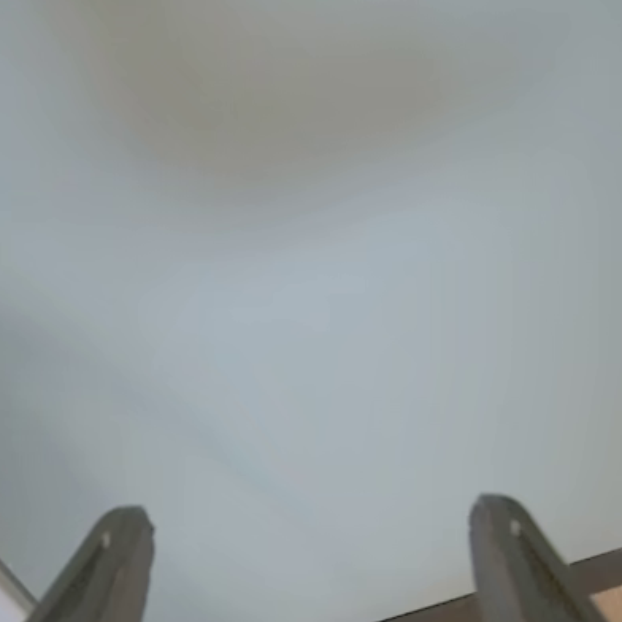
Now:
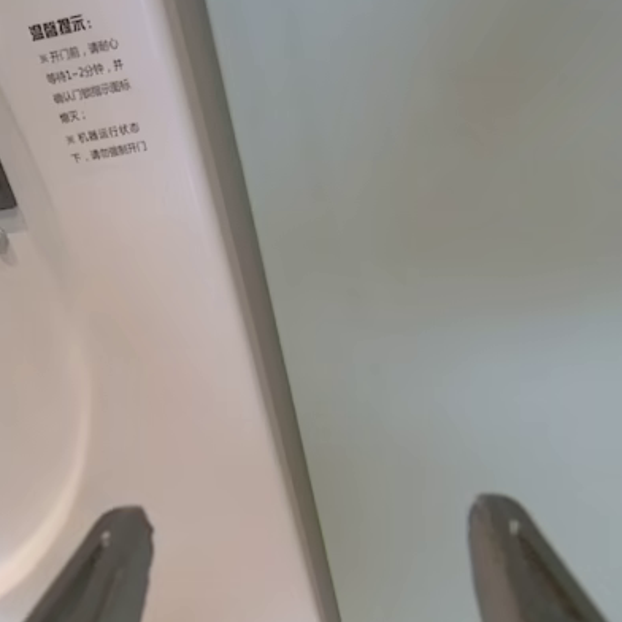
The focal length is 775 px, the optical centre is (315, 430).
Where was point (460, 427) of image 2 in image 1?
[9, 294]
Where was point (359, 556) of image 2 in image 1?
out of view
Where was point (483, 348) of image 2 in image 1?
out of view
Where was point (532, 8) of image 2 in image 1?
out of view
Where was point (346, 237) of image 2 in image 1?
out of view
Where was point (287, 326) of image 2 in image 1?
out of view
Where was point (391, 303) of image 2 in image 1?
out of view
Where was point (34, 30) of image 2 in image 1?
out of view
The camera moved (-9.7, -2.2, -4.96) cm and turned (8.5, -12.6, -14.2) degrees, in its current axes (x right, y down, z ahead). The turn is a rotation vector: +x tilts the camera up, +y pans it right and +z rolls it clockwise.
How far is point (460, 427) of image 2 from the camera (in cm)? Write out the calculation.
Same point in image 1: (9, 294)
Lens distortion: small
With the camera's turn undone = (9, 294) rotated by (-8.5, 12.6, 14.2) degrees = (221, 369)
Shift in x = 221 − 460 = -239 px
Pixels from centre = 221 − 315 = -94 px
Depth = (focal length × move right − pixels from centre × move ahead) / shift = (775 × (-9.7) − (-94) × (-4.96)) / (-239) = (-7517.5 − 466.24) / (-239) = -7983.74 / (-239) = 33.4 cm
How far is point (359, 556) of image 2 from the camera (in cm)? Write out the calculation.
Same point in image 1: out of view, so can't triangulate
Depth ≈ 38.5 cm
